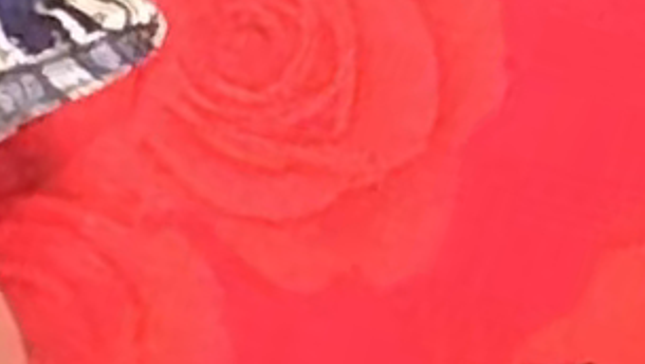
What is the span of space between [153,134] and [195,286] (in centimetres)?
3.7

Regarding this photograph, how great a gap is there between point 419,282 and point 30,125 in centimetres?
9.1

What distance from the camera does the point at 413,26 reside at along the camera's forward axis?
312 millimetres

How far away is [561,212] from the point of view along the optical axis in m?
0.293

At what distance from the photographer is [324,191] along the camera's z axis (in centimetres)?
29.6

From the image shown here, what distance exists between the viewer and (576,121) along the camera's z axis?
0.991 feet

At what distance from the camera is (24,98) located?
0.974 ft

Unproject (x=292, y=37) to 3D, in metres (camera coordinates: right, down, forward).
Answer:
(-0.007, -0.033, 0.310)

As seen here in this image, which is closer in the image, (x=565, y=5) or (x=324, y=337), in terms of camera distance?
(x=324, y=337)

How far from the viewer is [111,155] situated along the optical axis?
0.297m

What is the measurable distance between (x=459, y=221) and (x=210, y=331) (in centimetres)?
5.9

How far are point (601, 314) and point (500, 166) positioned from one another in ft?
0.130

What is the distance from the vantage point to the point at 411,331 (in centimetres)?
28.3

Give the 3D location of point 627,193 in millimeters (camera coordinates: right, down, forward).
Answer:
(66, 3, 295)

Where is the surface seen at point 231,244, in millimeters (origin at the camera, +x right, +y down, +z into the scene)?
(-19, 13, 289)

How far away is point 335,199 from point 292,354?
36mm

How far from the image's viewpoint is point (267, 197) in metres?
0.295

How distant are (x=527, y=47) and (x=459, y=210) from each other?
0.140 feet

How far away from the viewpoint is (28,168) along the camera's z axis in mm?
295
